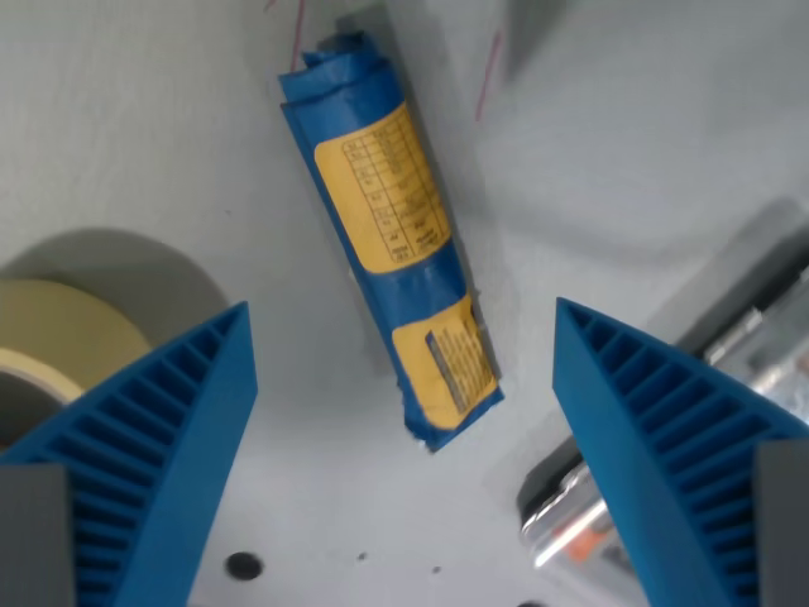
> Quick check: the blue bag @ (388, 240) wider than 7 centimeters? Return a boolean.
false
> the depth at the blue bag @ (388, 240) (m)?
0.255 meters
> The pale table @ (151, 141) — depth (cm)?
26.8 centimeters
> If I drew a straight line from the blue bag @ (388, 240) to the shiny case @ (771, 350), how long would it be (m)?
0.153 meters
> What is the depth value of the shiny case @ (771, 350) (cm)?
29.0 centimeters
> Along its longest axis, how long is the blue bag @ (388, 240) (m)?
0.147 meters
